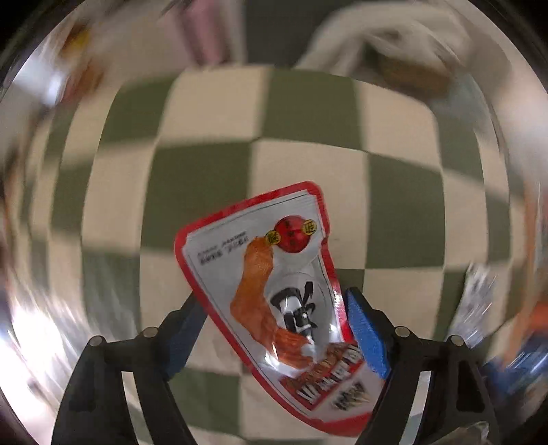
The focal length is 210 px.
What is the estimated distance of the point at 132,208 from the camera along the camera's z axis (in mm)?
134

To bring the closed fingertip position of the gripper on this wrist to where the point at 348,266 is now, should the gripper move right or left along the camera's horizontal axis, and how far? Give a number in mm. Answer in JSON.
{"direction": "right", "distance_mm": 49}

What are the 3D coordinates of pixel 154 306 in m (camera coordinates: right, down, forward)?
(-0.089, 0.054, 0.130)

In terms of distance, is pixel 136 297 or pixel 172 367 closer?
pixel 172 367

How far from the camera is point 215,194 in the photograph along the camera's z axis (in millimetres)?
135

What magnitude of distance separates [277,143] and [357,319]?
12.3cm

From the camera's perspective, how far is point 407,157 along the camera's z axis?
0.140 m

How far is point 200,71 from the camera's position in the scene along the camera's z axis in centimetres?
14.4

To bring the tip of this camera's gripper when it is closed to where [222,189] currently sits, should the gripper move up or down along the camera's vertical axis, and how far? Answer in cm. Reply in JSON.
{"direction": "up", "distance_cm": 6.4}

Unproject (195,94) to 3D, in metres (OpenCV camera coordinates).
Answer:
(-0.068, -0.119, 0.142)

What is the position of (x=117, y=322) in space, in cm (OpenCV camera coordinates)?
(-13.3, 7.6, 12.7)

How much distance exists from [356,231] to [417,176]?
0.077 metres

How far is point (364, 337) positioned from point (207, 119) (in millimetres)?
177

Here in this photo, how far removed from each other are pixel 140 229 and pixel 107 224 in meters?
0.040

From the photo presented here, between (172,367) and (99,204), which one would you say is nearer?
(172,367)

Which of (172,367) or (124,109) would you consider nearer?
(172,367)

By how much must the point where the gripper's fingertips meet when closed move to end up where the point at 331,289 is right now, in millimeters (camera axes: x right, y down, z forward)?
(34, -1, -12)

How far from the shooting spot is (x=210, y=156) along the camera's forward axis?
0.450 ft

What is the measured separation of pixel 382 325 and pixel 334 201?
0.086 meters

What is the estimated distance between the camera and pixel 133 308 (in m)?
0.129

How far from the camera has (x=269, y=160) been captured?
13.8 cm

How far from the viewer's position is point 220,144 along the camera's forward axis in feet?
0.453

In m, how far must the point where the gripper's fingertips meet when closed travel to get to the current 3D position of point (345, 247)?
0.053

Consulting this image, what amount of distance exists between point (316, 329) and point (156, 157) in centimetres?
16.7

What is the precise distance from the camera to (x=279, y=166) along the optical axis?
0.138 metres
